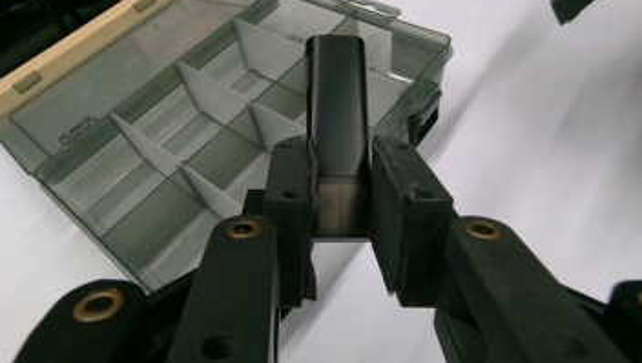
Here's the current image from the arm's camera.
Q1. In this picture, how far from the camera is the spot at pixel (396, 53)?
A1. Roughly 9.8 in.

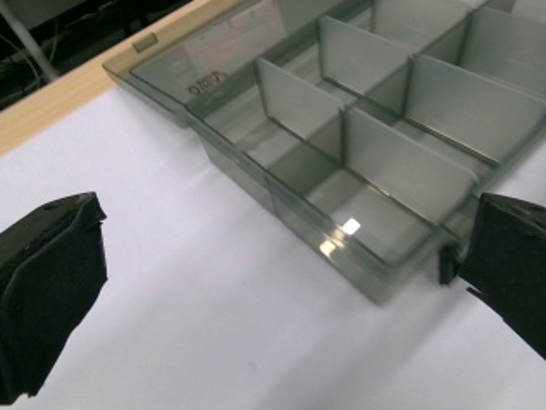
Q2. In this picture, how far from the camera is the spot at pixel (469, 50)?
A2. Roughly 8.3 in.

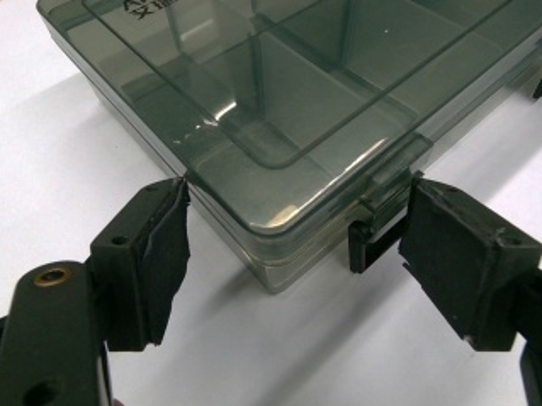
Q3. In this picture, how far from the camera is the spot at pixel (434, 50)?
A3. Roughly 4.0 in.

